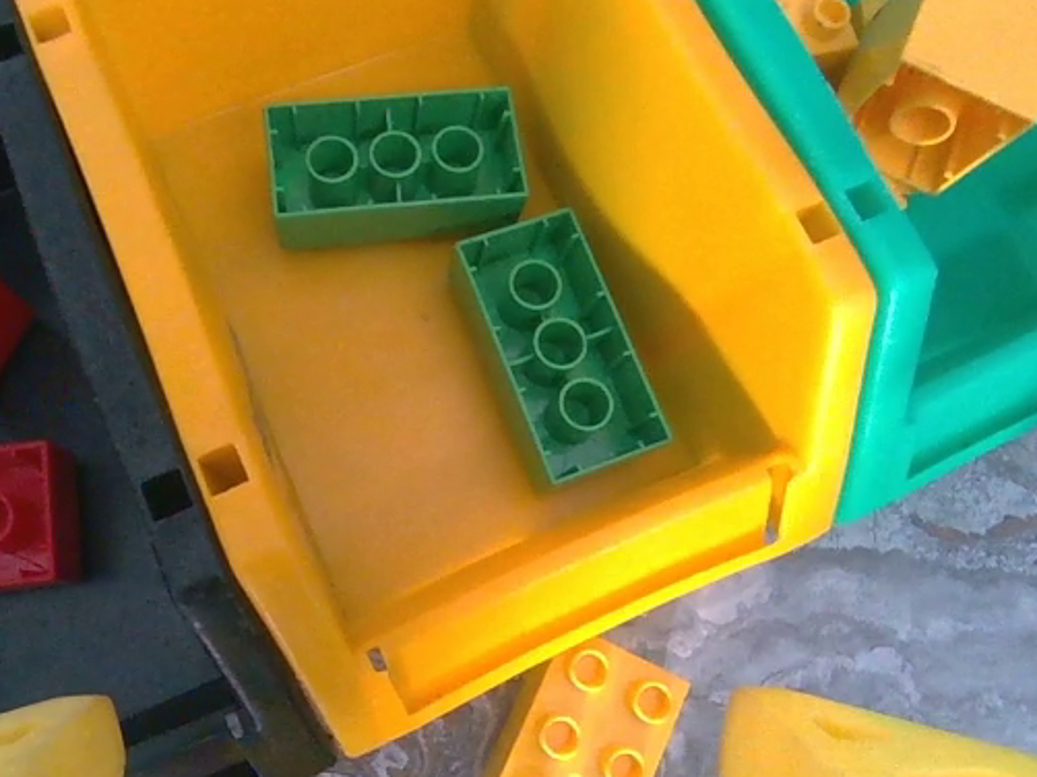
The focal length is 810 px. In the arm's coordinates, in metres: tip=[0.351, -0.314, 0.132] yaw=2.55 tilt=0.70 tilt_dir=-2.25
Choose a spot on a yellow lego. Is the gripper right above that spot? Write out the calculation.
Yellow lego: pixel (585, 759)
Going straight down, the gripper lands at: (391, 698)
Error right in the picture: about 0.045 m
Error up in the picture: about -0.015 m
Picture right, in the arm's axes = (cos(yaw), sin(yaw)) = (cos(2.55), sin(2.55)) = (-0.830, 0.558)
Picture up, in the arm's axes = (-sin(yaw), cos(yaw)) = (-0.558, -0.830)
Move = error right * picture right + error up * picture up = 0.045 * (-0.830, 0.558) + (-0.015) * (-0.558, -0.830) = (-0.029, 0.038) m
New position = tip + move = (0.351, -0.314) + (-0.029, 0.038) = (0.322, -0.276) m
Distance to move = sqrt((-0.029)^2 + 0.038^2) = 0.048 m
Lined up (within 0.02 m)? 0.048 >= 0.02, so no
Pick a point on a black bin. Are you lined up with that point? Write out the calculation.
Black bin: pixel (116, 381)
Going straight down, the gripper lands at: (391, 698)
Error right in the picture: about -0.047 m
Error up in the picture: about 0.052 m
Picture right, in the arm's axes = (cos(yaw), sin(yaw)) = (cos(2.55), sin(2.55)) = (-0.830, 0.558)
Picture up, in the arm's axes = (-sin(yaw), cos(yaw)) = (-0.558, -0.830)
Move = error right * picture right + error up * picture up = -0.047 * (-0.830, 0.558) + 0.052 * (-0.558, -0.830) = (0.010, -0.069) m
New position = tip + move = (0.351, -0.314) + (0.010, -0.069) = (0.361, -0.383) m
Distance to move = sqrt(0.010^2 + (-0.069)^2) = 0.070 m
Lined up (within 0.02 m)? 0.070 >= 0.02, so no
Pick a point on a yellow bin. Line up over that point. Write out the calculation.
Yellow bin: pixel (705, 288)
Going straight down, the gripper lands at: (391, 698)
Error right in the picture: about 0.068 m
Error up in the picture: about 0.085 m
Picture right, in the arm's axes = (cos(yaw), sin(yaw)) = (cos(2.55), sin(2.55)) = (-0.830, 0.558)
Picture up, in the arm's axes = (-sin(yaw), cos(yaw)) = (-0.558, -0.830)
Move = error right * picture right + error up * picture up = 0.068 * (-0.830, 0.558) + 0.085 * (-0.558, -0.830) = (-0.104, -0.033) m
New position = tip + move = (0.351, -0.314) + (-0.104, -0.033) = (0.247, -0.347) m
Distance to move = sqrt((-0.104)^2 + (-0.033)^2) = 0.109 m
Lined up before the move (within 0.02 m)? 0.109 >= 0.02, so no
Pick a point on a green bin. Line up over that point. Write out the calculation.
Green bin: pixel (889, 352)
Going straight down, the gripper lands at: (391, 698)
Error right in the picture: about 0.092 m
Error up in the picture: about 0.063 m
Picture right, in the arm's axes = (cos(yaw), sin(yaw)) = (cos(2.55), sin(2.55)) = (-0.830, 0.558)
Picture up, in the arm's axes = (-sin(yaw), cos(yaw)) = (-0.558, -0.830)
Move = error right * picture right + error up * picture up = 0.092 * (-0.830, 0.558) + 0.063 * (-0.558, -0.830) = (-0.112, -0.001) m
New position = tip + move = (0.351, -0.314) + (-0.112, -0.001) = (0.239, -0.315) m
Distance to move = sqrt((-0.112)^2 + (-0.001)^2) = 0.112 m
Lined up before the move (within 0.02 m)? 0.112 >= 0.02, so no
